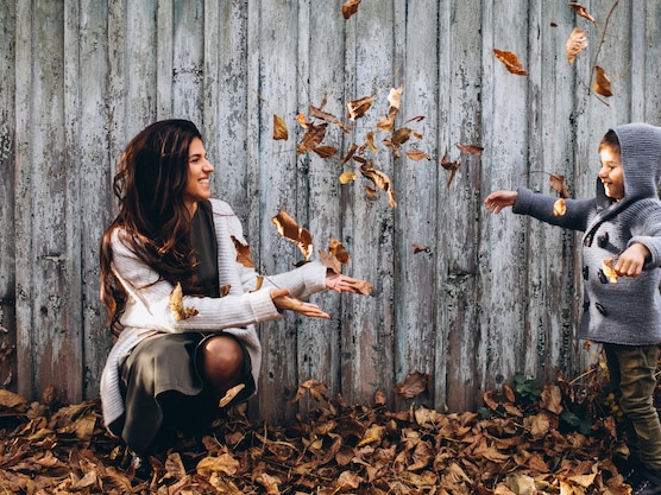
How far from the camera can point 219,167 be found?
303 centimetres

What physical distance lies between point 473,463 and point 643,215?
1.16 m

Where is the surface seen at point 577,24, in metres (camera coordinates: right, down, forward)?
(1.11, -1.01, 3.03)

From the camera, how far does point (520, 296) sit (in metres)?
3.09

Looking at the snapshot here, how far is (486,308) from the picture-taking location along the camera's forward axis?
3.09 meters

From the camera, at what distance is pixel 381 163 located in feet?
9.94

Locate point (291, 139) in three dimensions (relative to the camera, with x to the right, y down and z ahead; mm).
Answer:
(-175, -490, 3028)

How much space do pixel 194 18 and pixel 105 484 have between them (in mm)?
2004

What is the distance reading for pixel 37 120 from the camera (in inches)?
120

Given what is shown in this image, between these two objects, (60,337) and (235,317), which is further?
(60,337)

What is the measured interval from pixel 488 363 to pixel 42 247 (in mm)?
2125

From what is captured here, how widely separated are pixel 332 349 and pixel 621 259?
4.55 feet

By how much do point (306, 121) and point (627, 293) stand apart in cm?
149

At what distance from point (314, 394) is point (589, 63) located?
6.36ft

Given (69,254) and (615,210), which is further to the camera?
(69,254)

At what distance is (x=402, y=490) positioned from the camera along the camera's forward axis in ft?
8.09

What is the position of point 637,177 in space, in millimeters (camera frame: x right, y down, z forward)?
(1099, -251, 2401)

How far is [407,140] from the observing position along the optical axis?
293 centimetres

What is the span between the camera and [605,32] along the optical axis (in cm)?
305

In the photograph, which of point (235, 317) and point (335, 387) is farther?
point (335, 387)

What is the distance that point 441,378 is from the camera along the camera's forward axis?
311 cm
